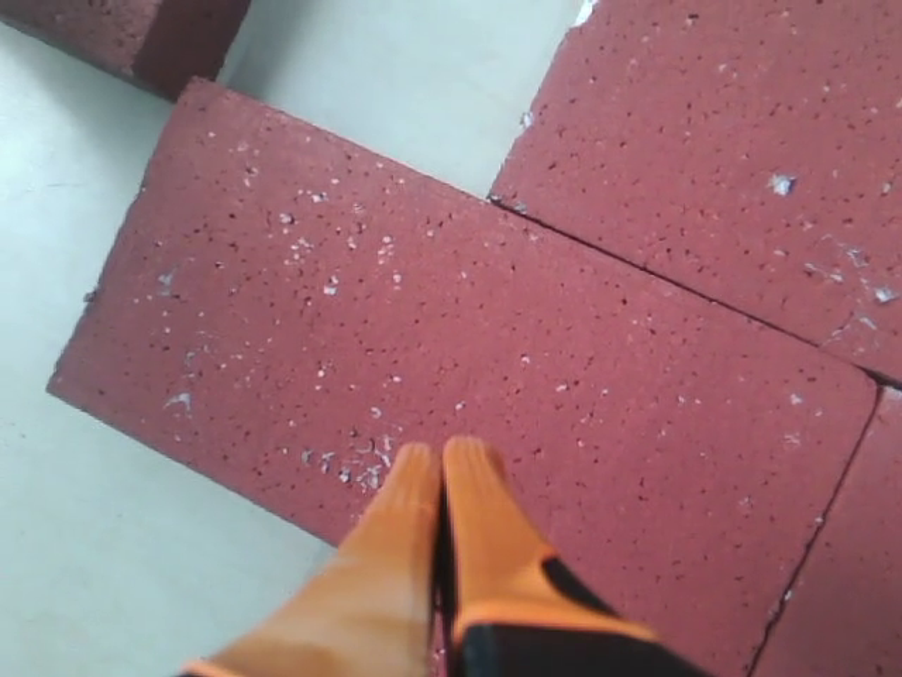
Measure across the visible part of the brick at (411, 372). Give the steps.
Real size ≈ 23.5 cm
Endpoints: (117, 242), (802, 546)
Apparent size = √((802 - 117)² + (546 - 242)²) = 749 px
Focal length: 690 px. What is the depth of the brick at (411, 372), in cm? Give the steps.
Depth = focal length · real size / apparent size = 690 · 23.5 / 749 = 21.6 cm
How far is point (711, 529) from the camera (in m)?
0.206
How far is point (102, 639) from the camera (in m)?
0.283
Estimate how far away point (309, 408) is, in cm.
22.4
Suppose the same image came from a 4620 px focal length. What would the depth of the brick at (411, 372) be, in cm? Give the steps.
Depth = focal length · real size / apparent size = 4620 · 23.5 / 749 = 145.0 cm
